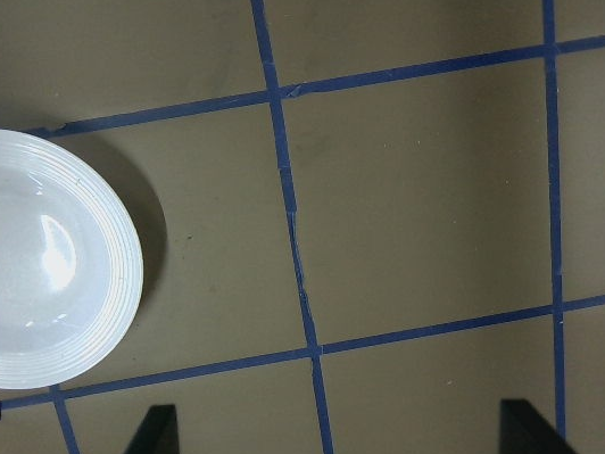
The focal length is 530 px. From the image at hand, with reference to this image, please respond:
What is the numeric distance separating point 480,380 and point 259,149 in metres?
0.313

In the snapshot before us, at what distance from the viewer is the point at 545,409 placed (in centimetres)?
53.9

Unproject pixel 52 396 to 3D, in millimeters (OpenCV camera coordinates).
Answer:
(-237, 161, 499)

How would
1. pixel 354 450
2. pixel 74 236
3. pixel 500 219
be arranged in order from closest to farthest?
pixel 74 236 → pixel 500 219 → pixel 354 450

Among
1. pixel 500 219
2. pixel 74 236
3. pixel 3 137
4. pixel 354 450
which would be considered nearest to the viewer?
pixel 3 137

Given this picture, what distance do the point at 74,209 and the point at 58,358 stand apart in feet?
0.439

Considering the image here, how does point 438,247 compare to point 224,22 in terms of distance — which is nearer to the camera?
point 224,22

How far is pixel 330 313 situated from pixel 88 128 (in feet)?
0.881

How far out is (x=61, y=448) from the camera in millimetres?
514

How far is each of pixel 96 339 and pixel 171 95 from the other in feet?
0.721

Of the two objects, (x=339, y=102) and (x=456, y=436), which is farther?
(x=456, y=436)

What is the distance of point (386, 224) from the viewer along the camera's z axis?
0.479 m

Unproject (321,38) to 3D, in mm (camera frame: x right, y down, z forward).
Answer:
(15, -156, 435)

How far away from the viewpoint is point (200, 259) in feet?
1.558

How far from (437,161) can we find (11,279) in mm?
386

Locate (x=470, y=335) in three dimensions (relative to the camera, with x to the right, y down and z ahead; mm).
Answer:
(161, 104, 512)

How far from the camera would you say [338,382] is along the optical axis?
0.515m

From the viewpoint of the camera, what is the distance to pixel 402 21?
43.6 cm

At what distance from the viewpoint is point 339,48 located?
438 millimetres

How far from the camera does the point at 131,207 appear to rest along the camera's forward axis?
459 millimetres

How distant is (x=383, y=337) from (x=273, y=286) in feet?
0.387

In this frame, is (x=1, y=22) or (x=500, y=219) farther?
(x=500, y=219)

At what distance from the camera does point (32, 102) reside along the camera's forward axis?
432mm
